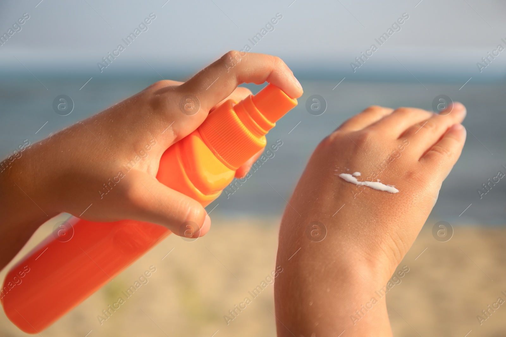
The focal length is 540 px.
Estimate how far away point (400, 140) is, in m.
0.31
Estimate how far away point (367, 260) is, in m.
0.26
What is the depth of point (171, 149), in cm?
24.4
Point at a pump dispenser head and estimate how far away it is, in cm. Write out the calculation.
Pixel: (244, 125)
Edges: (211, 149), (285, 94)
Span in pixels = sqrt((285 - 211)^2 + (149 - 94)^2) = 92 px
Actual span: about 4.2 cm
Distance from the camera = focal length * actual span / span in pixels = 540 * 4.2 / 92 = 24.7 cm
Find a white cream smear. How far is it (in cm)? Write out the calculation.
Pixel: (368, 183)
Edges: (338, 175), (398, 191)
Span in pixels = sqrt((398 - 338)^2 + (191 - 175)^2) = 62 px
Actual span: about 3.2 cm
Distance from the camera = focal length * actual span / span in pixels = 540 * 3.2 / 62 = 27.9 cm
